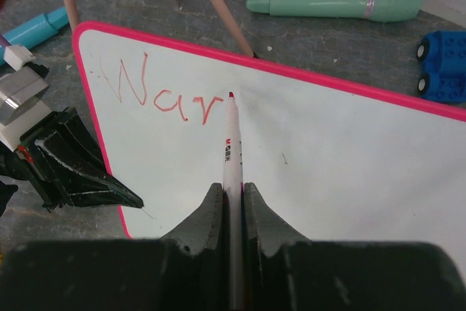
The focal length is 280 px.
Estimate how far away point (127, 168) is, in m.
0.298
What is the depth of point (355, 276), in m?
0.031
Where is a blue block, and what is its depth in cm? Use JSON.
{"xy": [446, 51], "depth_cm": 35.4}
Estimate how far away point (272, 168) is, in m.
0.232
